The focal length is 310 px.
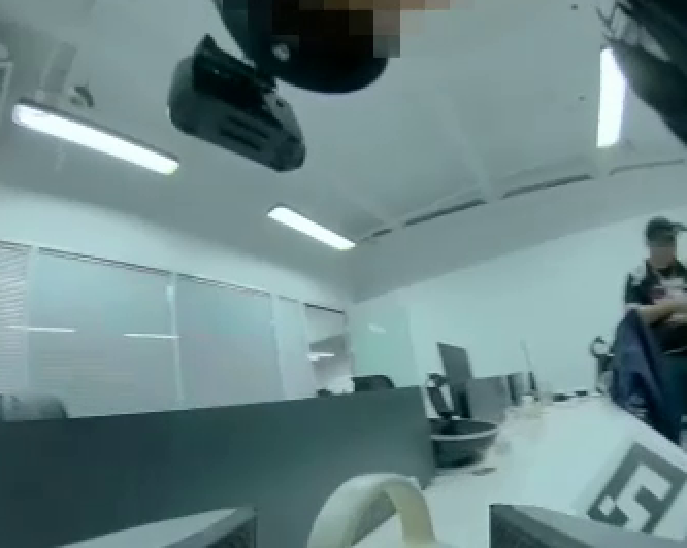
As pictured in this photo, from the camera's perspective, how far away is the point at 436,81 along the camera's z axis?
2477 millimetres

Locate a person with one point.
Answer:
(669, 328)

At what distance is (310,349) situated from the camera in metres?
3.736

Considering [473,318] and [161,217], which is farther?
[473,318]

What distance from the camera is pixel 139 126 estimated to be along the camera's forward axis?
2.654 m

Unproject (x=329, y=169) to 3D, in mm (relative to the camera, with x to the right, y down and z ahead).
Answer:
(-164, -1146, 3501)

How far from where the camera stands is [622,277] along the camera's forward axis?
9.378 feet

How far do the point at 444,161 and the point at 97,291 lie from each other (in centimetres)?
363.2

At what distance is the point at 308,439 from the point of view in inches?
15.05

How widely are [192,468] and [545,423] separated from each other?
1372 mm

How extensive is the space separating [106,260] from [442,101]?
305.1 cm

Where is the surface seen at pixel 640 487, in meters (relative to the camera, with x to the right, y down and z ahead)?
(0.142, 0.092, 0.085)

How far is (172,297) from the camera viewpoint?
2.623 meters

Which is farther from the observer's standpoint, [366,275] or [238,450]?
[366,275]

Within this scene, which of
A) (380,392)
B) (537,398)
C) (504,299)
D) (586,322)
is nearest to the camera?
(380,392)

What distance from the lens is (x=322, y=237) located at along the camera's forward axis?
11.574 feet

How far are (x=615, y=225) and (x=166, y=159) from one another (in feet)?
14.901

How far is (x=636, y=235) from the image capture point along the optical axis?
9.435ft
